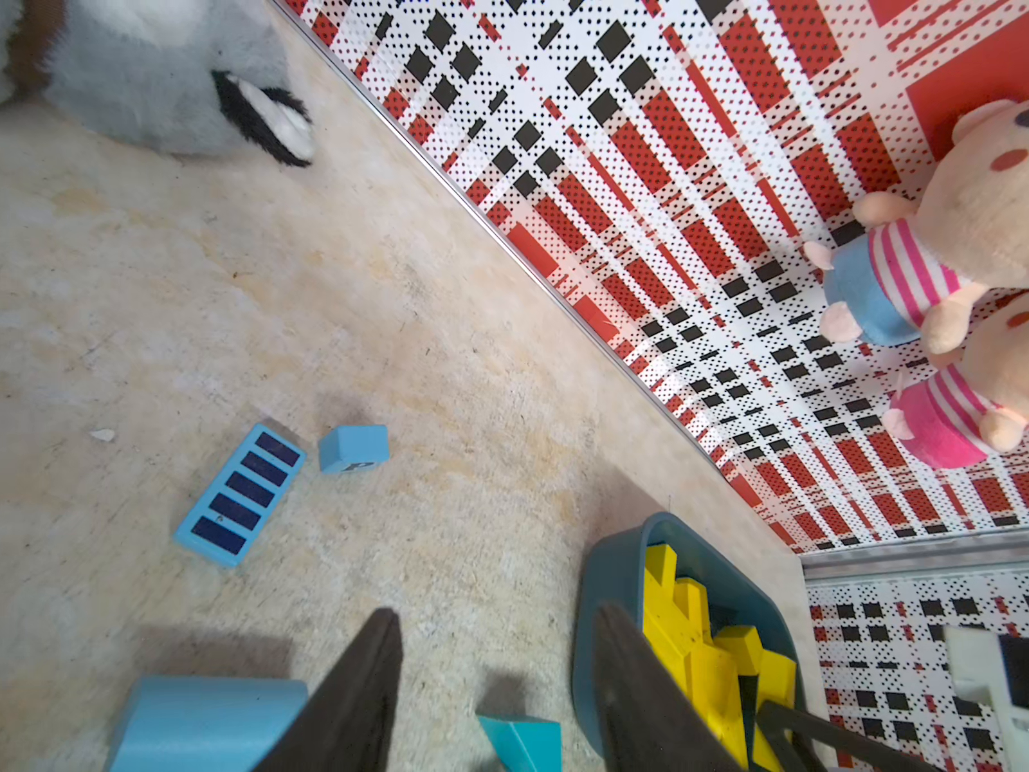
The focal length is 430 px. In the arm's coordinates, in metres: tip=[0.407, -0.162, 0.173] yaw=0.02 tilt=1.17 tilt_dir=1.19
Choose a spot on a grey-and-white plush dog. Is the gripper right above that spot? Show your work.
Grey-and-white plush dog: at (168, 73)
Where the gripper would land: (262, 646)
Offset right in the picture ≈ -0.113 m
Offset up in the picture ≈ 0.202 m
Picture right, in the arm's axes = (cos(yaw), sin(yaw)) = (cos(0.02), sin(0.02)) = (1.000, 0.020)
Picture up, in the arm's axes = (-sin(yaw), cos(yaw)) = (-0.020, 1.000)
Move = offset right * picture right + offset up * picture up = -0.113 * (1.000, 0.020) + 0.202 * (-0.020, 1.000) = (-0.117, 0.200) m
New position = tip + move = (0.407, -0.162) + (-0.117, 0.200) = (0.290, 0.038) m
Length of the move = sqrt((-0.117)^2 + 0.200^2) = 0.232 m
Lined up (within 0.02 m)? 0.232 >= 0.02, so no
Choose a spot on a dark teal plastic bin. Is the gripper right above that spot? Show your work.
Dark teal plastic bin: at (614, 567)
Where the gripper would land: (262, 646)
Offset right in the picture ≈ 0.220 m
Offset up in the picture ≈ 0.049 m
Picture right, in the arm's axes = (cos(yaw), sin(yaw)) = (cos(0.02), sin(0.02)) = (1.000, 0.020)
Picture up, in the arm's axes = (-sin(yaw), cos(yaw)) = (-0.020, 1.000)
Move = offset right * picture right + offset up * picture up = 0.220 * (1.000, 0.020) + 0.049 * (-0.020, 1.000) = (0.219, 0.053) m
New position = tip + move = (0.407, -0.162) + (0.219, 0.053) = (0.626, -0.109) m
Length of the move = sqrt(0.219^2 + 0.053^2) = 0.225 m
Lined up (within 0.02 m)? 0.225 >= 0.02, so no
